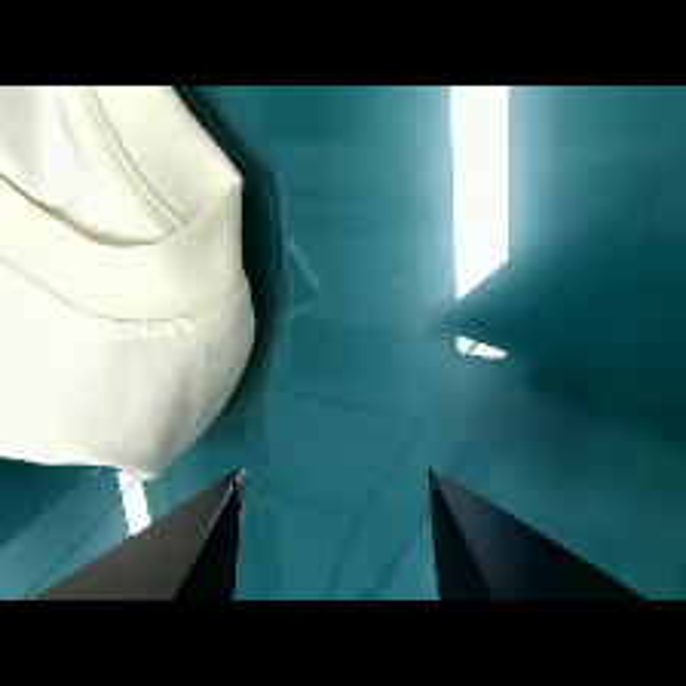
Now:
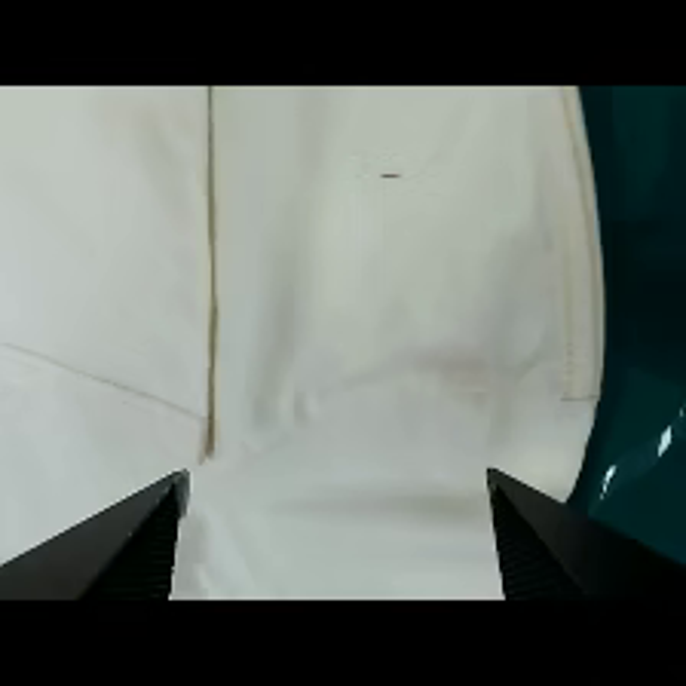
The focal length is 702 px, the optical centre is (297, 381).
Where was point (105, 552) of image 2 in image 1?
on the gripper
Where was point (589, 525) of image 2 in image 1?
on the gripper
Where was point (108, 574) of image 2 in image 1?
on the gripper
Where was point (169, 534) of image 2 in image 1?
on the gripper
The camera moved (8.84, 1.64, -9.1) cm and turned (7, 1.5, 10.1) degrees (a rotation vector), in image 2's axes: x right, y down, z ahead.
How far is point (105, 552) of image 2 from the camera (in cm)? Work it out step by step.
In image 1: it moves with the camera, so can't triangulate
Estimated depth ~ 12.5 cm
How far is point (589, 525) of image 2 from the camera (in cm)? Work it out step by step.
In image 1: it moves with the camera, so can't triangulate
Estimated depth ~ 13.0 cm
